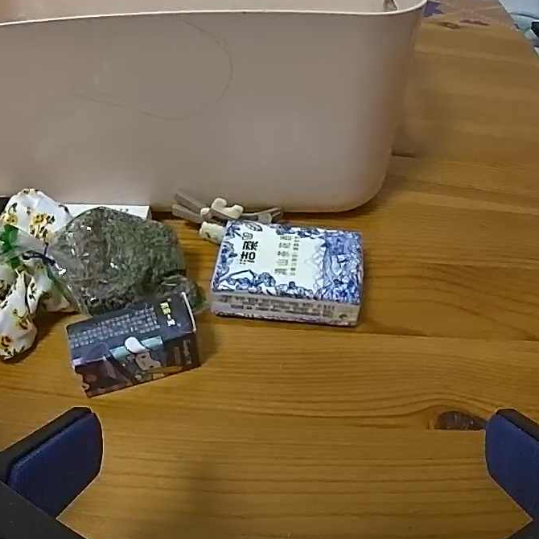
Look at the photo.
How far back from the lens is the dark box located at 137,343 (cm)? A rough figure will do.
22cm
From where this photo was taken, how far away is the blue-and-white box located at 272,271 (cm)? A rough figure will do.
25cm
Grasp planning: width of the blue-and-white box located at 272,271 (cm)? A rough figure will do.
6cm
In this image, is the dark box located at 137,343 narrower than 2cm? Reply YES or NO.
NO
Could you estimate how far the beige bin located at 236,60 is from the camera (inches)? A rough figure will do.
9in
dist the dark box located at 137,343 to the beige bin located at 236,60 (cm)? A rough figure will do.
12cm
